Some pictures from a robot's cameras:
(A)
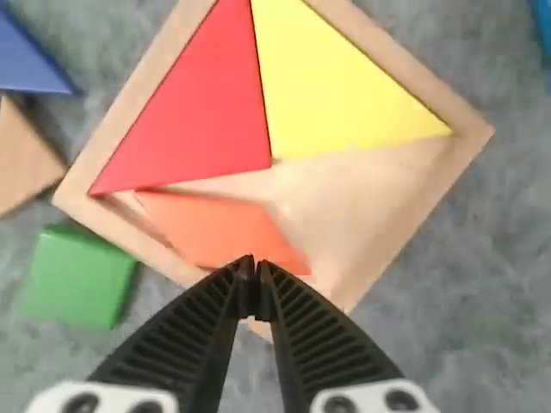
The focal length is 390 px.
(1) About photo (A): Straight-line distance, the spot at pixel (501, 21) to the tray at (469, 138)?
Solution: About 4.8 cm.
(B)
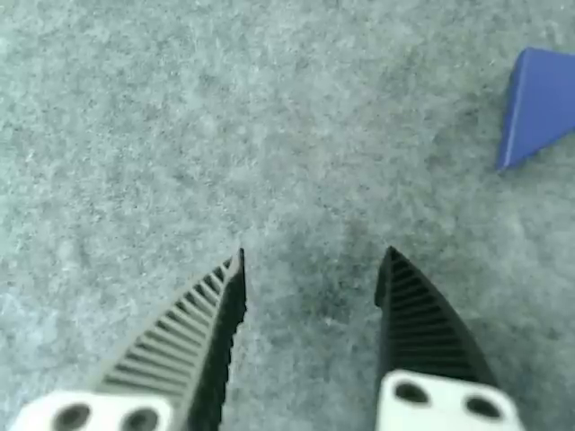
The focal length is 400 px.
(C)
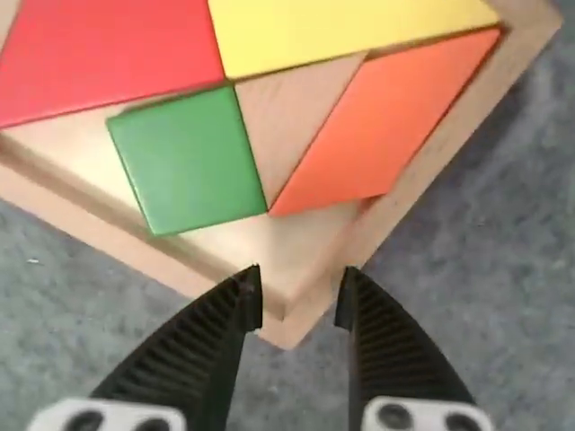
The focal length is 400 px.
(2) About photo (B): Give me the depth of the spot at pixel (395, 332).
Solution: About 9.4 cm.
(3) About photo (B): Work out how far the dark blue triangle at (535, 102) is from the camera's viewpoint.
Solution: About 14.7 cm.
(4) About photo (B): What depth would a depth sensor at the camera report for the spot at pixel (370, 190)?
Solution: About 15.5 cm.
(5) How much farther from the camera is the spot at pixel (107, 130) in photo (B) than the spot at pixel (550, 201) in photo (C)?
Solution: 5.1 cm.
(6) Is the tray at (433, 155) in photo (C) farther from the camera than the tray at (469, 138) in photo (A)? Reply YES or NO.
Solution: NO.
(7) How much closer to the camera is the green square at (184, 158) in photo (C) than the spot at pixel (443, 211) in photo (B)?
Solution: 4.0 cm.
